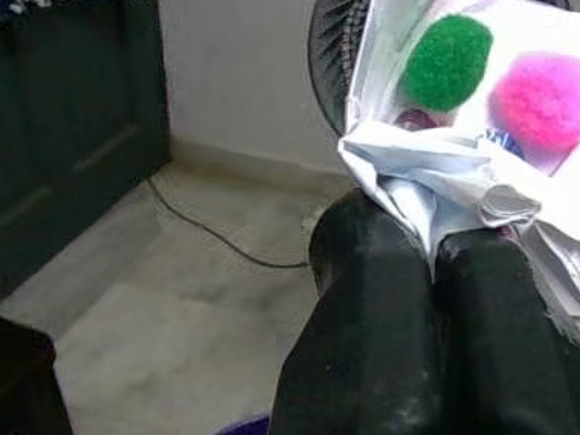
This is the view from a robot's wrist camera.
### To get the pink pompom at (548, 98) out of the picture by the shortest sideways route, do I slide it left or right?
right

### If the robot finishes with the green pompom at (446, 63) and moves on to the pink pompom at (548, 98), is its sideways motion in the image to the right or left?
right

